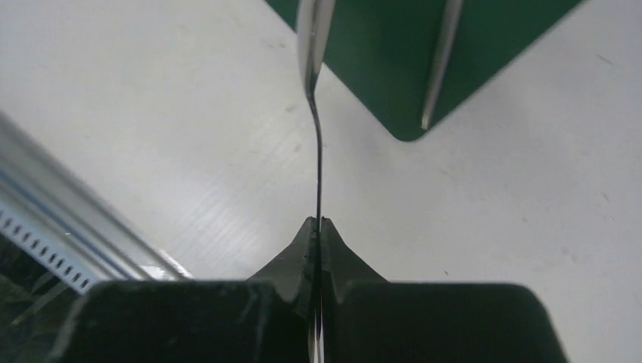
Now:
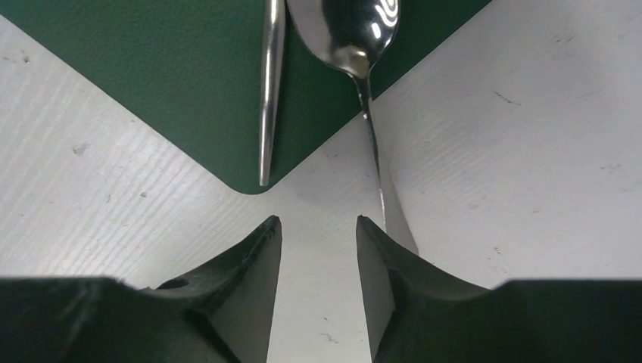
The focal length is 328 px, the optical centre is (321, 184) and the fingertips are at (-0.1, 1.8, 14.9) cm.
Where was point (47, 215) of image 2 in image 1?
[247, 165]
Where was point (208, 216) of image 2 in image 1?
[368, 164]
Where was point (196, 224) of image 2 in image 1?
[357, 171]
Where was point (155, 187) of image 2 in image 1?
[336, 138]
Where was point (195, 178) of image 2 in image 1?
[369, 130]
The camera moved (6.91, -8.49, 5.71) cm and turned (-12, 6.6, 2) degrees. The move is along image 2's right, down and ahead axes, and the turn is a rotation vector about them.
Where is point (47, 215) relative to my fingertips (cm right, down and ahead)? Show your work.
In image 1: (247, 165)
Lens distortion: small
With the camera's turn undone = (247, 165) rotated by (12, -6.6, -2) degrees = (201, 96)
Parallax in x = 201 - 47 = 154 px
Pixels from centre = 201 - 321 = -120 px
Depth = (focal length × move right - pixels from centre × move ahead) / parallax = (328 × 6.91 - (-120) × 5.71) / 154 = (2266.48 - (-685.2)) / 154 = 2951.68 / 154 = 19.2 cm
Right of the camera ≈ -16.3 cm
Down from the camera ≈ 1.9 cm
Offset = (right, down, depth) - fingertips = (-16.3, 1.9, 19.2) - (-0.1, 1.8, 14.9) = (-16.2, 0.1, 4.3) cm
Between the fingers? no
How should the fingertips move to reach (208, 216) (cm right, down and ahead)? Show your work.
In image 1: (368, 164)
Lens distortion: small
With the camera's turn undone = (368, 164) rotated by (12, -6.6, -2) degrees = (329, 93)
Parallax in y = 93 - 216 = -123 px
Pixels from centre = 93 - 184 = -91 px
Depth = (focal length × move down - pixels from centre × move ahead) / parallax = (328 × (-8.49) - (-91) × 5.71) / (-123) = (-2784.72 - (-519.61)) / (-123) = -2265.11 / (-123) = 18.4 cm
Right of the camera = (x - centre x) × depth / focal length = (208 - 321) × 18.4 / 328 = -6.3 cm
Down from the camera = (y - centre y) × depth / focal length = (216 - 184) × 18.4 / 328 = 1.8 cm
Offset = (right, down, depth) - fingertips = (-6.3, 1.8, 18.4) - (-0.1, 1.8, 14.9) = (-6.2, 0.0, 3.5) cm
Between the fingers? no
